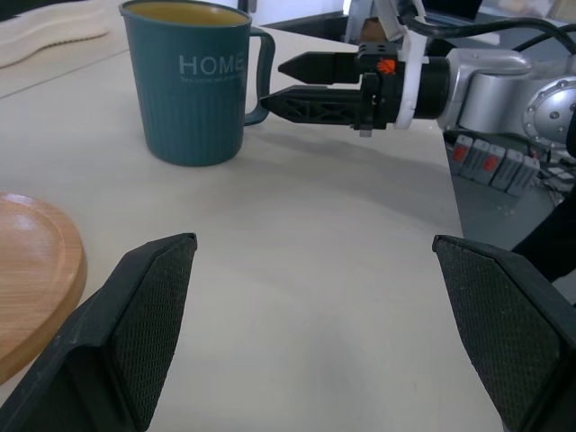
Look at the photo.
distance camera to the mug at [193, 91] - 22.1 centimeters.
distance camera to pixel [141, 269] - 7.2 centimeters.
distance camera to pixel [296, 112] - 27.1 centimeters.
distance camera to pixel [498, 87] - 23.9 centimeters.
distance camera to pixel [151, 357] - 7.1 centimeters.
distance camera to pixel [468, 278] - 8.5 centimeters.
